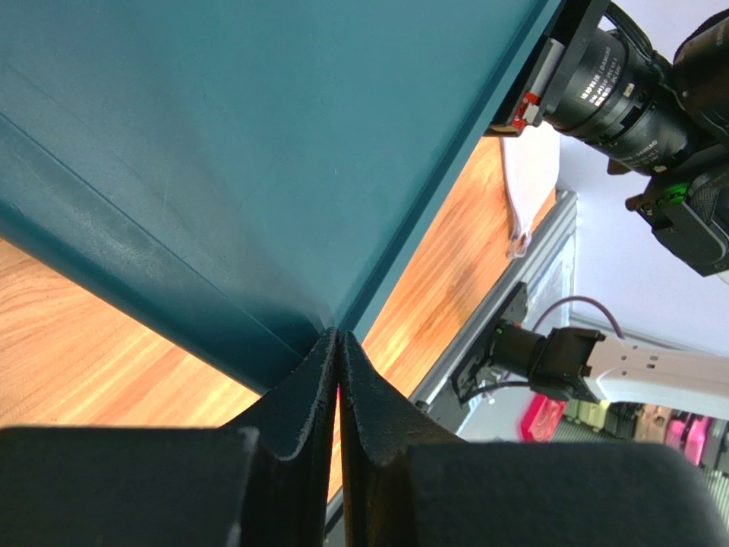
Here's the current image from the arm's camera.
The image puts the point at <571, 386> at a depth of 58.8cm.
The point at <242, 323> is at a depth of 12.7cm.
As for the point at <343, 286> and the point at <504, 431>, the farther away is the point at <504, 431>.
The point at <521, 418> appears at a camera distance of 91.5cm.
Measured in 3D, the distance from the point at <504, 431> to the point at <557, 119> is 67.9cm.
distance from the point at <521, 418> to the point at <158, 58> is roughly 92.7cm
